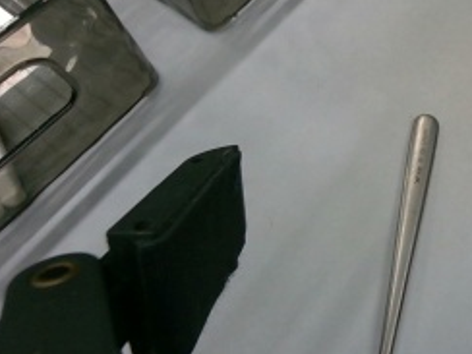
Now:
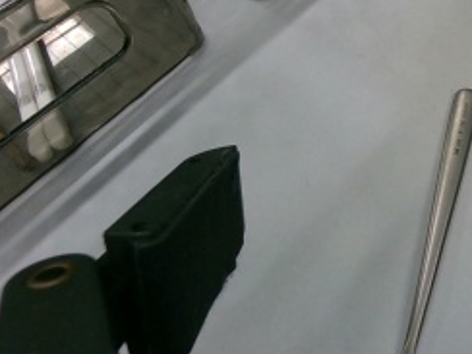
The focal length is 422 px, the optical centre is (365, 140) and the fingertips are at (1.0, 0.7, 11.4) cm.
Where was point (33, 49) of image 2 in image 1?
out of view
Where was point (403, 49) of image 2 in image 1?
[361, 76]
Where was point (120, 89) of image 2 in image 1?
[74, 138]
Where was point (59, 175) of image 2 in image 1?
[14, 231]
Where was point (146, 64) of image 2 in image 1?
[100, 108]
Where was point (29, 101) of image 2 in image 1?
out of view
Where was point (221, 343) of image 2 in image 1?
out of view
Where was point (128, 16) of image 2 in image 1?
[75, 65]
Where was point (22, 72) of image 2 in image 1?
out of view
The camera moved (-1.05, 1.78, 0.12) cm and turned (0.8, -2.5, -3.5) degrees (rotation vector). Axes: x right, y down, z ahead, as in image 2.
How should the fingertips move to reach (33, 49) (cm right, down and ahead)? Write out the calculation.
In image 1: out of view, so can't triangulate
Estimated depth ≈ 21.2 cm
Right of the camera ≈ -16.9 cm
Down from the camera ≈ -4.6 cm
Offset = (right, down, depth) − fingertips = (-16.9, -4.6, 21.2) − (1.0, 0.7, 11.4) = (-17.9, -5.3, 9.8) cm
Would the fingertips close on that exact spot? no
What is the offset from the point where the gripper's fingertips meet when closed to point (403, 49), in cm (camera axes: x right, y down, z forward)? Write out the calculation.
In image 1: (361, 76)
Lens distortion: small
Corrected for the turn = (361, 76) rotated by (-0.8, 2.5, 3.5) degrees = (383, 82)
Disparity in y = 82 − 49 = 33 px
Pixels from centre = 82 − 140 = -58 px
Depth = (focal length × move down − pixels from centre × move ahead) ÷ disparity = (422 × 1.78 − (-58) × 0.12) ÷ 33 = (751.16 − (-6.96)) ÷ 33 = 758.12 ÷ 33 = 23.0 cm
Right of the camera = (x − centre x) × depth ÷ focal length = (403 − 365) × 23.0 ÷ 422 = 2.1 cm
Down from the camera = (y − centre y) × depth ÷ focal length = (49 − 140) × 23.0 ÷ 422 = -5.0 cm
Offset = (right, down, depth) − fingertips = (2.1, -5.0, 23.0) − (1.0, 0.7, 11.4) = (1.1, -5.7, 11.6) cm
Would the fingertips close on that exact spot? no
